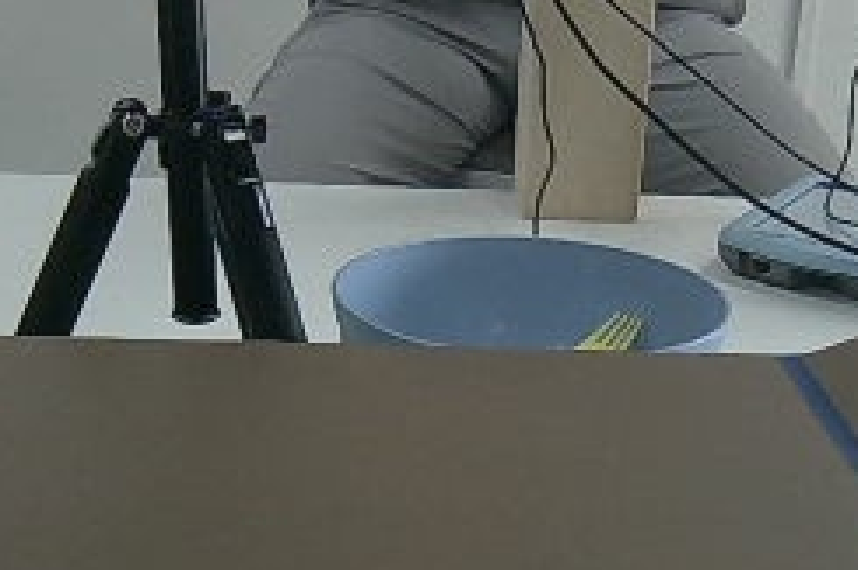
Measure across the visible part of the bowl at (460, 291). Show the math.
Real size ~ 19.4 cm
Opposite edges: (334, 289), (722, 295)
Apparent size = sqrt((722 - 334)**2 + (295 - 289)**2) = 388 px
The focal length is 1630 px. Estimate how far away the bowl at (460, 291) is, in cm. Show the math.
Distance from the camera = focal length * real size / apparent size = 1630 * 19.4 / 388 = 81.5 cm
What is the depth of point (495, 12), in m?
1.587
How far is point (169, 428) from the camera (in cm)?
60.5
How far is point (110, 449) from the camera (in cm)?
58.6
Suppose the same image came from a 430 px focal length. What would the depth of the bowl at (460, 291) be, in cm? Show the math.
Distance from the camera = focal length * real size / apparent size = 430 * 19.4 / 388 = 21.5 cm
